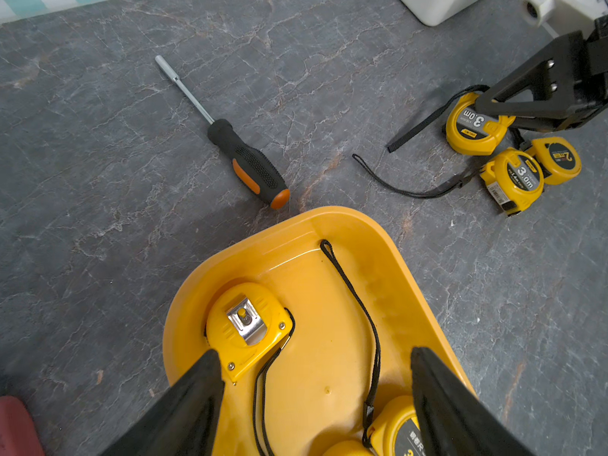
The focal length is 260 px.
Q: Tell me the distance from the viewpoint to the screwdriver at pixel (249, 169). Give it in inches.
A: 8.9
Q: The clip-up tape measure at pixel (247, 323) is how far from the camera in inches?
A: 7.6
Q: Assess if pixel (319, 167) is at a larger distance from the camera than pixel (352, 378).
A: Yes.
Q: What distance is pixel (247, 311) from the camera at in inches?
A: 7.7
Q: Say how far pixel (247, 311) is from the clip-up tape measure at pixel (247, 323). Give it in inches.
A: 0.3
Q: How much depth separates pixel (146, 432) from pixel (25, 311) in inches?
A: 5.5
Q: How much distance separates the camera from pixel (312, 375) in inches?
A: 8.4
